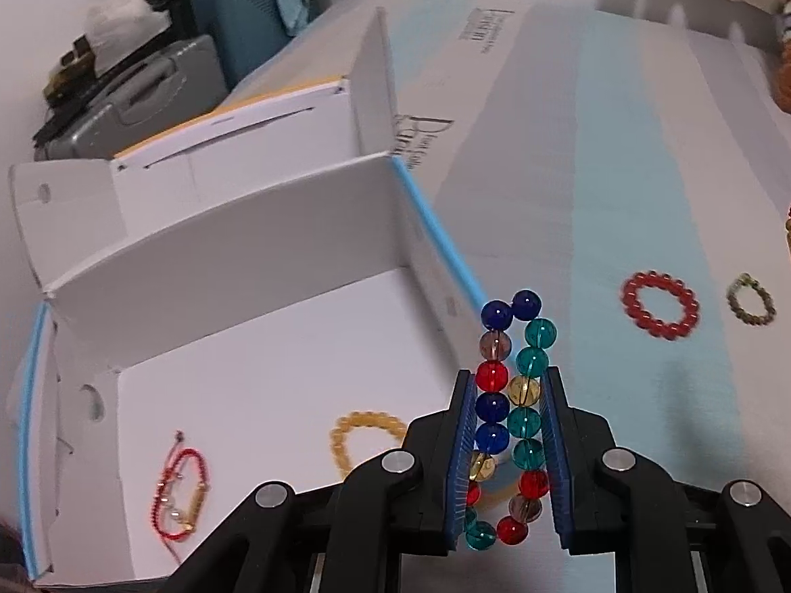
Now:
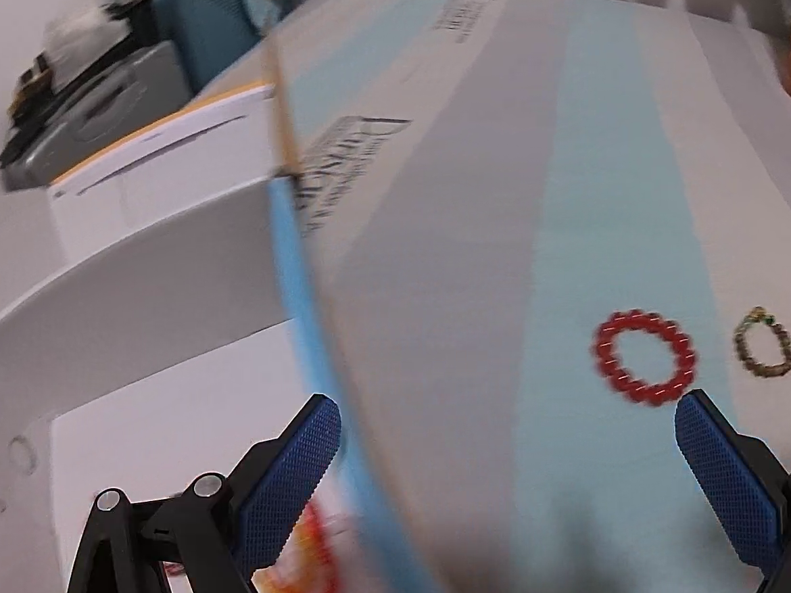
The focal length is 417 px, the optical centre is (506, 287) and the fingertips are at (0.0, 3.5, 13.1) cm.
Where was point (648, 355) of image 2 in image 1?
[663, 304]
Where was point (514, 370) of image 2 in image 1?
[565, 312]
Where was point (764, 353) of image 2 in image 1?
[751, 307]
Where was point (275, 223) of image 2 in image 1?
[409, 189]
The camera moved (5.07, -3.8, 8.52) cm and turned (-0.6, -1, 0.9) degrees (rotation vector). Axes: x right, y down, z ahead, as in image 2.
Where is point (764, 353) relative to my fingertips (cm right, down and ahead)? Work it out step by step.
Match in image 1: (751, 307)
Lens distortion: too large to triangulate
Depth by eye ≈ 27.5 cm
Right of the camera ≈ 20.0 cm
Down from the camera ≈ 5.1 cm
Offset = (right, down, depth) - fingertips = (20.0, 5.1, 27.5) - (0.0, 3.5, 13.1) = (20.0, 1.6, 14.4) cm
Between the fingers? no
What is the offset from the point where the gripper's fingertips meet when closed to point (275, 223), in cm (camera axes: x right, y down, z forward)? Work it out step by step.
Match in image 1: (409, 189)
Lens distortion: too large to triangulate
Depth by eye ≈ 18.3 cm
Right of the camera ≈ -11.5 cm
Down from the camera ≈ -3.2 cm
Offset = (right, down, depth) - fingertips = (-11.5, -3.2, 18.3) - (0.0, 3.5, 13.1) = (-11.5, -6.7, 5.2) cm
Between the fingers? no
